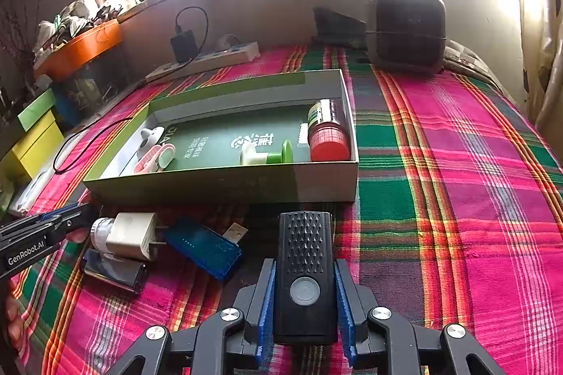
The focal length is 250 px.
The real width of the black remote is roughly 0.026 m.
Of the black remote and the blue USB stick, the more remote from the camera is the blue USB stick.
distance from the black remote at <304, 289> to the green box at <309, 182> is roughly 0.070 m
